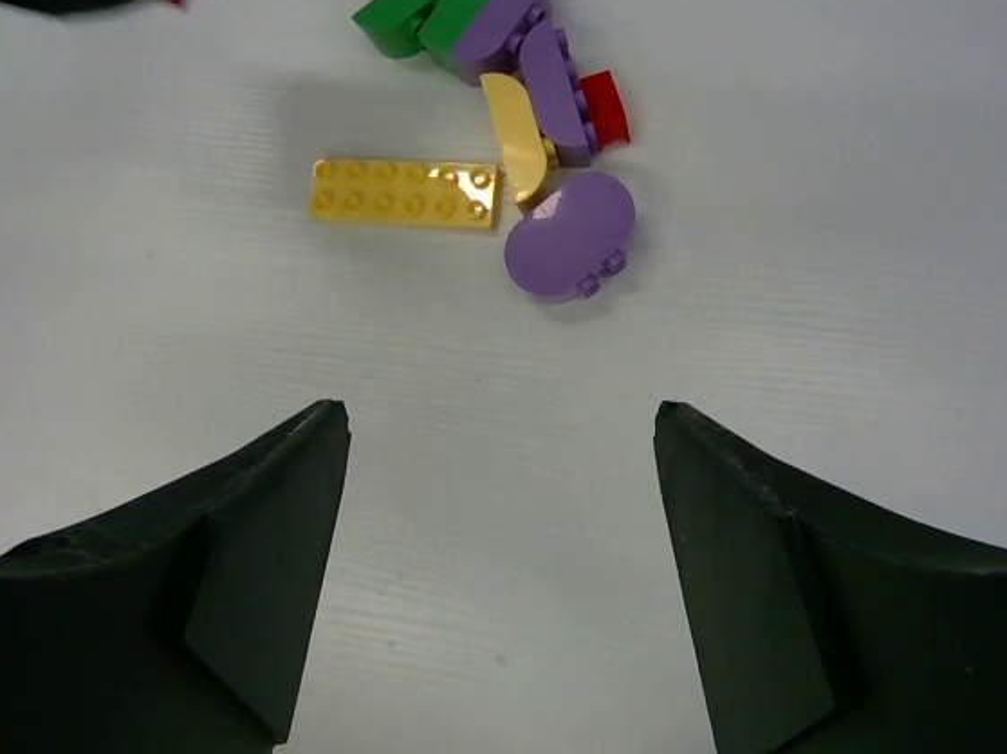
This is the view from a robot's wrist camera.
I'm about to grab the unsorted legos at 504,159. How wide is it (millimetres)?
19 millimetres
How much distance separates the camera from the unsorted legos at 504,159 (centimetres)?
32 centimetres
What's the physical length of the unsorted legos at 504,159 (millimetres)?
59 millimetres
